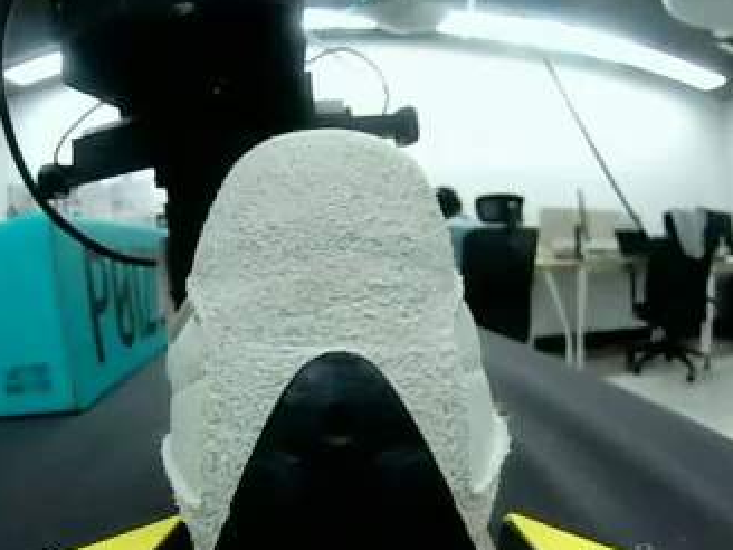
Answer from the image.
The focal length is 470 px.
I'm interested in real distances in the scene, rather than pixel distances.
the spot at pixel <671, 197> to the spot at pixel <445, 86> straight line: 2.22 m
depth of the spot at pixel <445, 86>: 3.31 m
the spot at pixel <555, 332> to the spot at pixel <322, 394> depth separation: 3.33 m
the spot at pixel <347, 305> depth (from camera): 0.08 m
